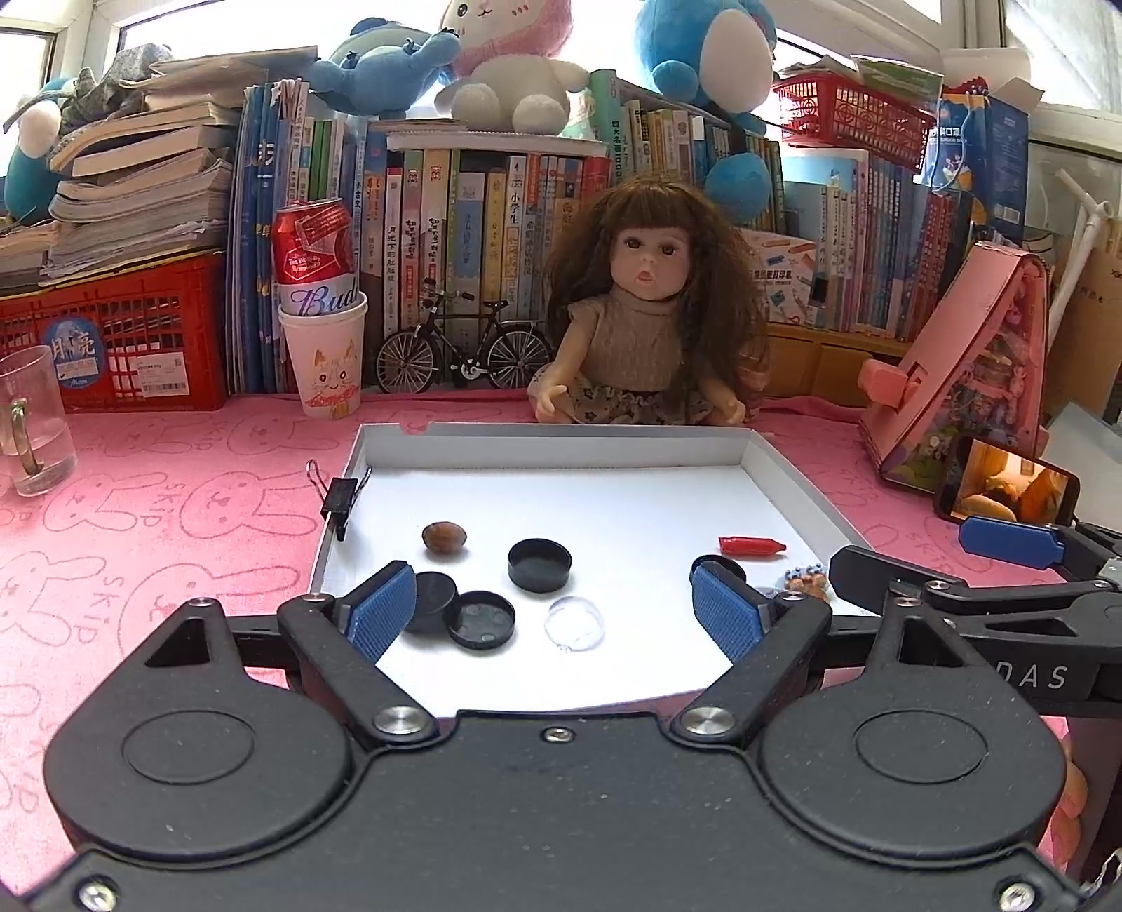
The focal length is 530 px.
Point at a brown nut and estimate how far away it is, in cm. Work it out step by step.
Location: (444, 539)
Edges: (422, 539), (466, 539)
Size in the image = 466 - 422 = 44 px
Physical size ~ 2.5 cm
Distance from the camera = focal length * physical size / size in the image = 530 * 2.5 / 44 = 30.1 cm
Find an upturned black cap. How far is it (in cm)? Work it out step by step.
Location: (538, 563)
Edges: (508, 564), (570, 567)
Size in the image = sqrt((570 - 508)**2 + (567 - 564)**2) = 62 px
Physical size ~ 3.4 cm
Distance from the camera = focal length * physical size / size in the image = 530 * 3.4 / 62 = 29.1 cm
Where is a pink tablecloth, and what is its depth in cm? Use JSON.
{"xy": [176, 506], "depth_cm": 28.8}
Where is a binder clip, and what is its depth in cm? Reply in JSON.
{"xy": [342, 495], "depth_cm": 26.9}
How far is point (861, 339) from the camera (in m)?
0.56
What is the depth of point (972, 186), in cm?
50.4
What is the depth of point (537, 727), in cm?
5.9
